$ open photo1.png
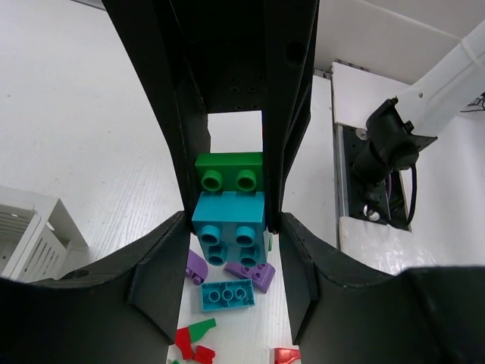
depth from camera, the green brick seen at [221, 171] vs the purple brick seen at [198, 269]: closer
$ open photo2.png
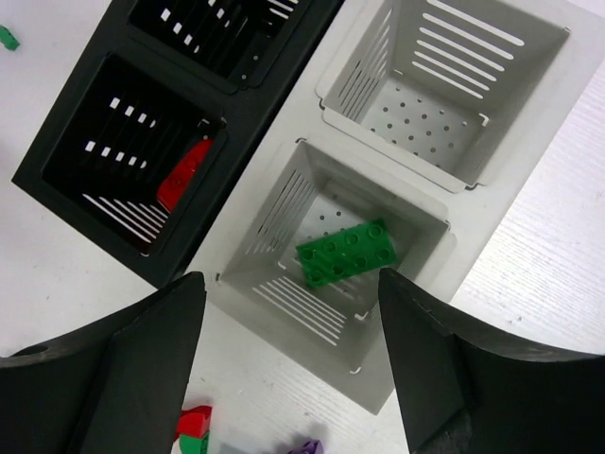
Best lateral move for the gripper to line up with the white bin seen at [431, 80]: right.
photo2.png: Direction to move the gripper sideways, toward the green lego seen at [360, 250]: right.
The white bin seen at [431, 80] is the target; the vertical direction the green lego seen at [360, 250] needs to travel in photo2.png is up.
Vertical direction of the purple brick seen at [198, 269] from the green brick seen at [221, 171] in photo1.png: down
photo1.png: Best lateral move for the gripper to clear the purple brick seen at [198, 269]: right.
